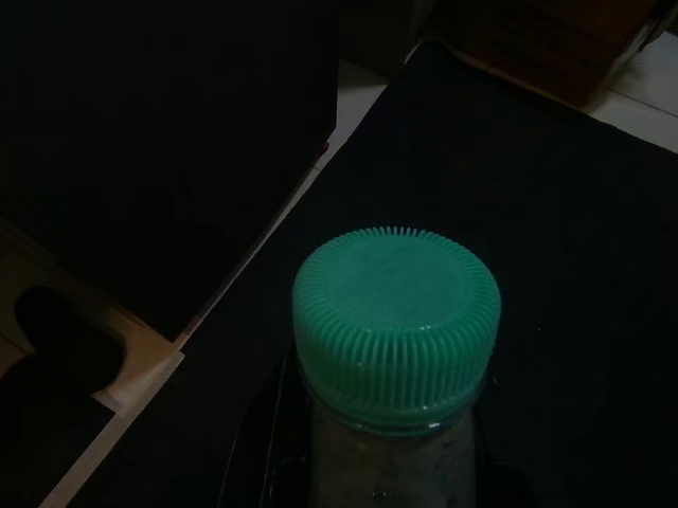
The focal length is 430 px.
distance camera the surface at 398,311
(in cm)
Answer:
6
Which is further into the scene, the surface at 410,206 or the surface at 88,450?
Answer:
surface at 410,206
Let me know the depth of the surface at 250,215. (in cm)
Answer:
57
Assess if the surface at 127,288 is at a larger distance from the camera than the surface at 79,257.
Answer:
yes
Work out how far the surface at 474,43 is from the camera's viewpoint. (in cm)
Answer:
82
how far away is the surface at 79,257 from the surface at 398,311
(in cm)
Answer:
34
